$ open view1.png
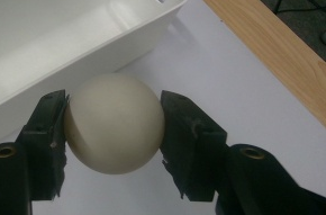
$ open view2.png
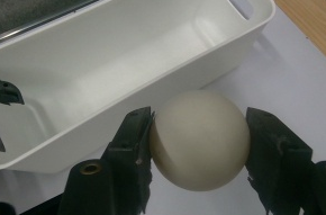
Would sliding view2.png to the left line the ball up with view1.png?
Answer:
yes
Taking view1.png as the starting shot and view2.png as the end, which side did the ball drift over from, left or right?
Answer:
left
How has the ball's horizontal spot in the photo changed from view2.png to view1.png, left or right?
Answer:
left
